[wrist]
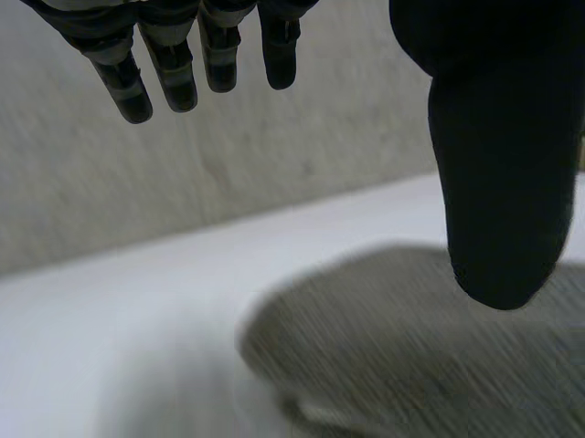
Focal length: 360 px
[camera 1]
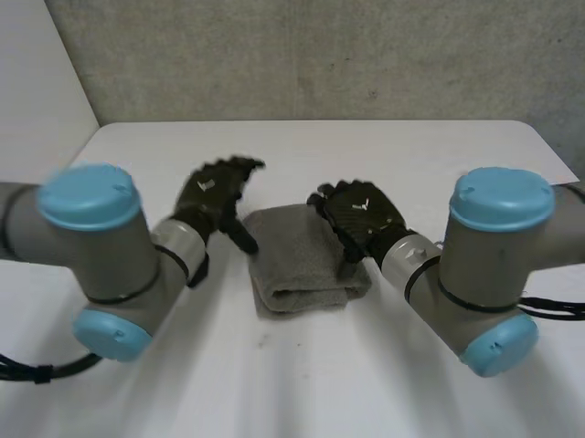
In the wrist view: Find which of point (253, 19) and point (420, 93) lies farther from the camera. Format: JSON {"value": "point (420, 93)"}
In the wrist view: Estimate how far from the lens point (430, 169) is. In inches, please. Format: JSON {"value_in": 32.2}
